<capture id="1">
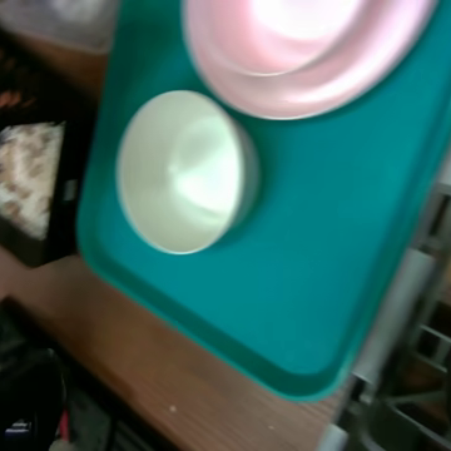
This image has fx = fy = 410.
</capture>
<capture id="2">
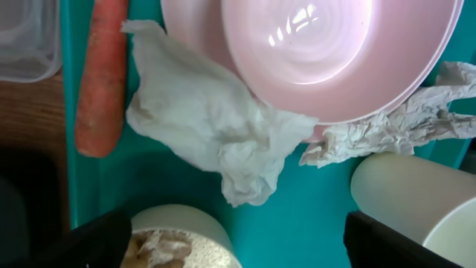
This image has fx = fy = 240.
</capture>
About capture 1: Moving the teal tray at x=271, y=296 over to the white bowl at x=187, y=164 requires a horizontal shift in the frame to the left.
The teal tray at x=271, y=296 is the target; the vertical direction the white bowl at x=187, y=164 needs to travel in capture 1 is down.
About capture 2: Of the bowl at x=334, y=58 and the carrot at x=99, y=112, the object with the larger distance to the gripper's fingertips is the bowl.
